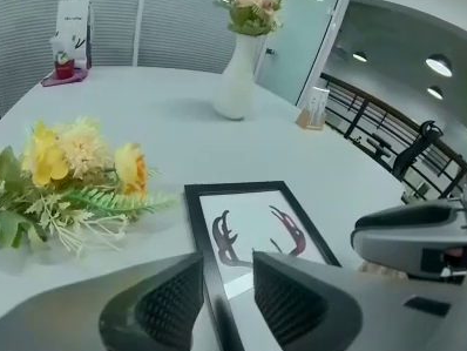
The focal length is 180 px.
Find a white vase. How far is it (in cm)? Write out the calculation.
Location: (232, 102)
Edges: (223, 73), (253, 80)
Size in the image = √((253 - 223)² + (80 - 73)²) = 31 px
Physical size ≈ 7.3 cm
Depth = focal length × physical size / size in the image = 180 × 7.3 / 31 = 42.4 cm
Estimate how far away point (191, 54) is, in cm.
126.5
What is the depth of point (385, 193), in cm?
35.7
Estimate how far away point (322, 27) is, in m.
1.716
